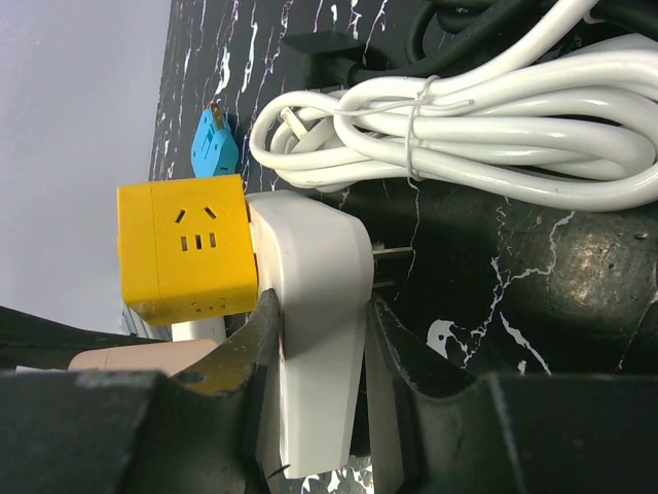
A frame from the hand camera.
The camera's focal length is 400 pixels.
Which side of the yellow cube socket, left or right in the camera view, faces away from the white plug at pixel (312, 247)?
left

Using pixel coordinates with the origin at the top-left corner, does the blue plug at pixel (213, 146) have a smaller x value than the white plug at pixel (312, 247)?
yes

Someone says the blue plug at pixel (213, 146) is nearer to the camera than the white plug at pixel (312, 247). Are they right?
no

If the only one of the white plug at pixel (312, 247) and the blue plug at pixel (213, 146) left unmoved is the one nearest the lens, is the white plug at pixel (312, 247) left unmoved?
yes

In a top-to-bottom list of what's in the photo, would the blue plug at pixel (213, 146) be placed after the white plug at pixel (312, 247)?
no

